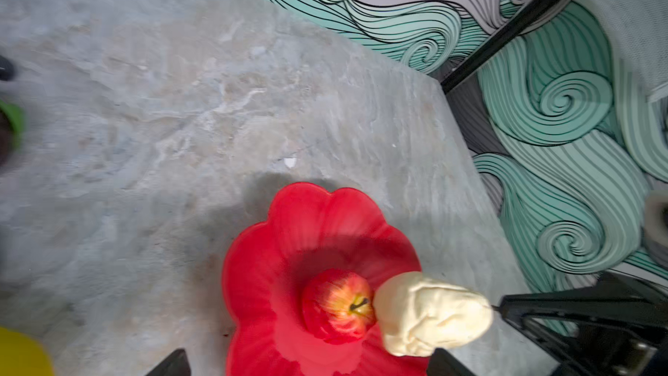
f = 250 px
Give the distance from the end effector fingertips to the red apple. Use cm.

13.0 centimeters

In the direction the gripper is pointing, how far off is the yellow plastic lemon at (17, 359) (cm)?

3.1 centimeters

Does the end effector have to travel left to line up with the yellow plastic lemon at (17, 359)? Yes or no?

yes

